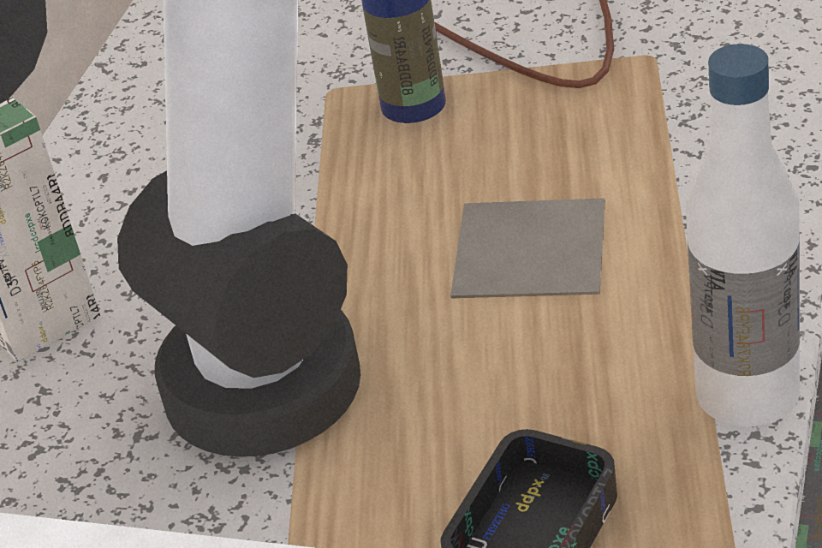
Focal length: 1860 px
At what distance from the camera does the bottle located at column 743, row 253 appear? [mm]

Approximately 978 millimeters.

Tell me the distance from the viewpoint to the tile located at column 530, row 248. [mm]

Approximately 1205 millimeters.

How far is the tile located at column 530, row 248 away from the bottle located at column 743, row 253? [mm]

Approximately 247 millimeters.

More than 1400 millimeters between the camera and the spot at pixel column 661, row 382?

No.

